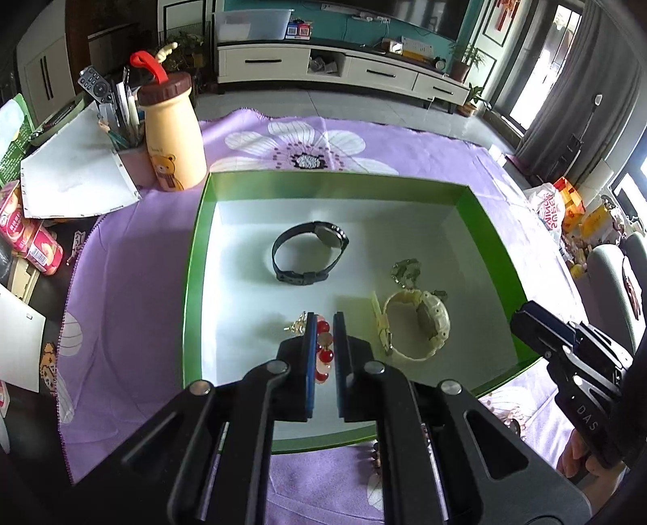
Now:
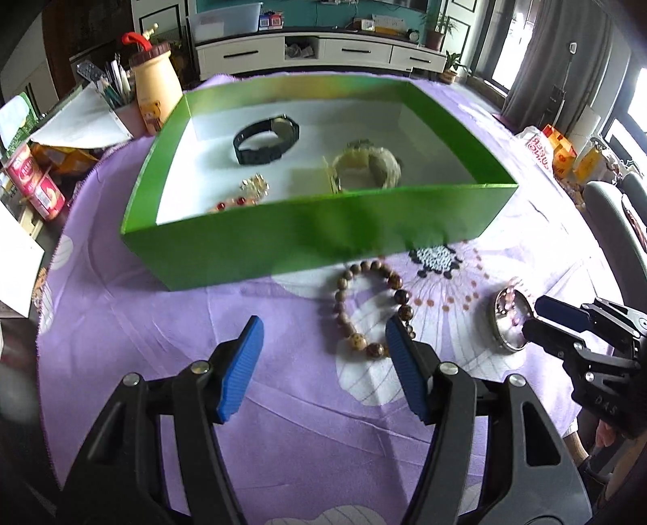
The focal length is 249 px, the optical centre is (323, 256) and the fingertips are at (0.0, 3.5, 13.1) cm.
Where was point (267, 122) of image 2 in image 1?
[311, 225]
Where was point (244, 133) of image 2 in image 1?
[283, 238]
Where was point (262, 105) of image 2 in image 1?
[303, 199]
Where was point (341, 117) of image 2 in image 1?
[389, 217]
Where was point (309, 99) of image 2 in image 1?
[357, 198]
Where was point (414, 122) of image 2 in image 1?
[460, 228]
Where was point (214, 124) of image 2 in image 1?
[245, 211]
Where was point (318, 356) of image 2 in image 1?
[354, 487]
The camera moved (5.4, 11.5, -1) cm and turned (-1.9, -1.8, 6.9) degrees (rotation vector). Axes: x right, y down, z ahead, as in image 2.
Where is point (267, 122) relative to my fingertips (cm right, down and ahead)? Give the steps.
Match in image 1: (311, 225)
Lens distortion: too large to triangulate
Depth by eye ≈ 24.6 cm
Right of the camera ≈ -6.2 cm
Down from the camera ≈ -15.0 cm
Offset = (right, down, depth) - fingertips = (-6.2, -15.0, 24.6) - (0.0, 3.5, 13.1) = (-6.2, -18.5, 11.5) cm
If I closed now, would that point be between the fingertips? no
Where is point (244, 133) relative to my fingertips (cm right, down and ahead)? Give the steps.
Match in image 1: (283, 238)
Lens distortion: too large to triangulate
Depth by eye ≈ 24.2 cm
Right of the camera ≈ -8.7 cm
Down from the camera ≈ -13.5 cm
Offset = (right, down, depth) - fingertips = (-8.7, -13.5, 24.2) - (0.0, 3.5, 13.1) = (-8.7, -17.0, 11.1) cm
If I closed now, would that point be between the fingertips? no
